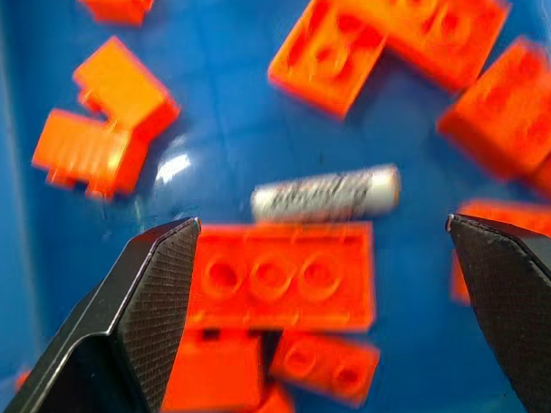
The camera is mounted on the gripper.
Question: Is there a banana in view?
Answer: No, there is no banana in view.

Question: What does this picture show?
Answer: It shows a gripper over a blue surface holding orange-red toy bricks and a small pale cylinder with dark markings.

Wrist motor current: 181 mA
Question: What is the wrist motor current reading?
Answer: The wrist motor current is 181 mA.

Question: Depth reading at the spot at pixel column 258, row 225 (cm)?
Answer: 12.5

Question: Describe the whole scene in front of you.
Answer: Several orange-red toy building bricks are scattered across a shiny blue surface, some of them touching or stacked. A pale cylinder with dark printing lies on its side among them. Two dark gripper fingers reach in from the lower left and the right.

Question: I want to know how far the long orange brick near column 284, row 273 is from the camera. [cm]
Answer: 11.4

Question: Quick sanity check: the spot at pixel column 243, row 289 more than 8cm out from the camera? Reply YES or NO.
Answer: YES

